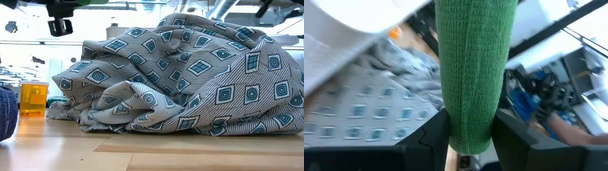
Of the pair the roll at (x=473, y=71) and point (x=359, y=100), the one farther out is point (x=359, y=100).
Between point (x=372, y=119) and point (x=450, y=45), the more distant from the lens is point (x=372, y=119).
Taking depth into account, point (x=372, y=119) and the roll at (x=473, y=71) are 193 mm apart.
